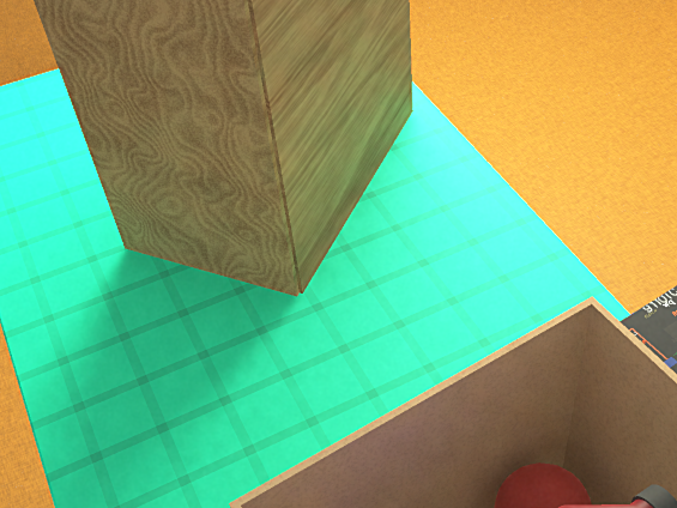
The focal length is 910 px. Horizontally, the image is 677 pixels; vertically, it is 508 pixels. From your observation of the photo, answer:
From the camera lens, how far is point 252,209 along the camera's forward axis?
82.9 cm

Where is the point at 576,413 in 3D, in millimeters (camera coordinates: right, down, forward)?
(175, 117, 660)

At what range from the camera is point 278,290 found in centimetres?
90.3

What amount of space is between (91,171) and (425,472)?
2.013ft

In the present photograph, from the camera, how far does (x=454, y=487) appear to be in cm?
63.5

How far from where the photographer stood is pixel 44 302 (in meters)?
0.921

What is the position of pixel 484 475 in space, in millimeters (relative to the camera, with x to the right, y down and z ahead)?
(105, 159, 649)

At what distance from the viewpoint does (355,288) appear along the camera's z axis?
0.898m

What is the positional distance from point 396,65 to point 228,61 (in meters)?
0.317

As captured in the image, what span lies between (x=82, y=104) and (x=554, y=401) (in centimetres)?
48.4

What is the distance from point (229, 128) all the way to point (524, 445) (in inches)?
13.73

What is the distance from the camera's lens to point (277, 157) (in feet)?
2.541

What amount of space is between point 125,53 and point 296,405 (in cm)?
33.0

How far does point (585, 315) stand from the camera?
0.582 m

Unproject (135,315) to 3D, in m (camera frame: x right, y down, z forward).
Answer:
(-0.195, 0.060, 0.898)

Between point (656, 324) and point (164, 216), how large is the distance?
47.7cm

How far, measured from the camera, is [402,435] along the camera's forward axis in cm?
55.0

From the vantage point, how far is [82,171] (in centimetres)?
105.5
